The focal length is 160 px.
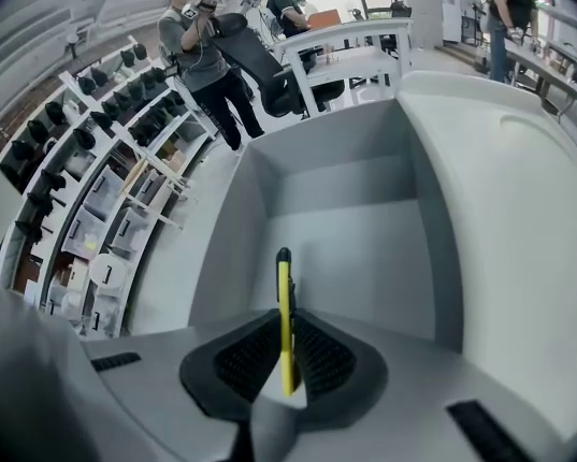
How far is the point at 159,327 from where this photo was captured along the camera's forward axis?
1029 millimetres

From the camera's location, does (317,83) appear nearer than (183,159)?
Yes

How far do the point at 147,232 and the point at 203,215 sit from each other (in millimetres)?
754

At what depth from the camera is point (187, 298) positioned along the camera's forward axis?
1.06 m

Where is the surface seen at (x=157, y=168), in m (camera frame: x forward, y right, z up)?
(1.436, -1.455, 0.699)

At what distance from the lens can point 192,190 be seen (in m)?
1.73

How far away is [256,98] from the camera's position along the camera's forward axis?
101.40 inches

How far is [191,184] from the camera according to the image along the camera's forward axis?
68.42 inches

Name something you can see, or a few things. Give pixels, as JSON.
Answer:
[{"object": "slim yellow utility knife", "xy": [284, 304]}, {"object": "box", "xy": [337, 191]}]

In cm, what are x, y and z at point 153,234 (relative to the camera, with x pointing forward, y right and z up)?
(168.0, -170.0, -4.8)

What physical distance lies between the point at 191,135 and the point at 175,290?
240.6cm

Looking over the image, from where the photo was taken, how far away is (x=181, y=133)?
2138 mm

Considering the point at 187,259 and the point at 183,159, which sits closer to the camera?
the point at 187,259

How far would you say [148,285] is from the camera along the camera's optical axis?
1.30 meters

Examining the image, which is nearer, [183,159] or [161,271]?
[161,271]

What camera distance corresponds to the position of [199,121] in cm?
196.7

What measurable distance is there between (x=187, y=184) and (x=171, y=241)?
0.69 meters

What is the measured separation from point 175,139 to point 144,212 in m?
1.52
